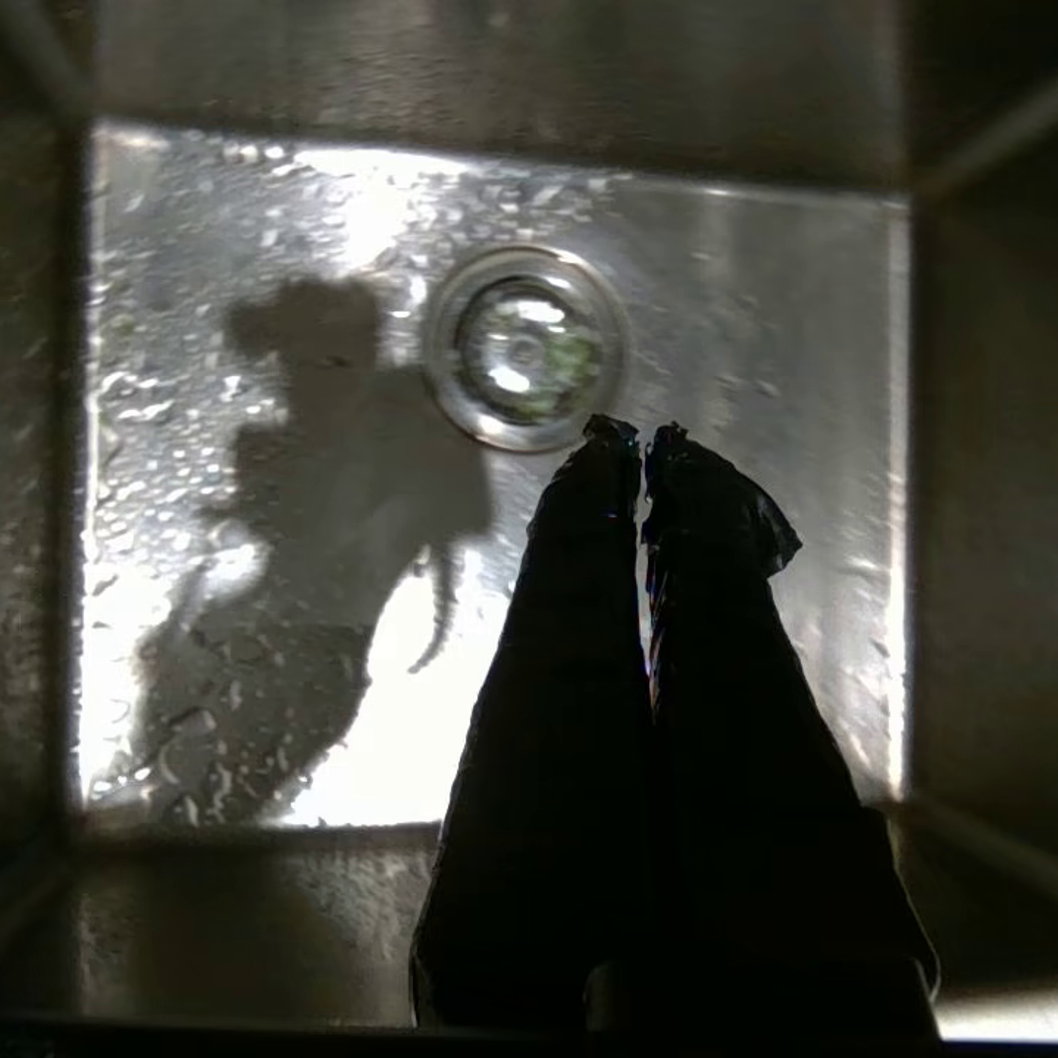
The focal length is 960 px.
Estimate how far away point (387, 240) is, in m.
0.546
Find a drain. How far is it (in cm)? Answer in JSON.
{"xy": [520, 321], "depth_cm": 56.8}
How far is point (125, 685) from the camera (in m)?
0.515
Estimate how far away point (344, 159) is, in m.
0.534
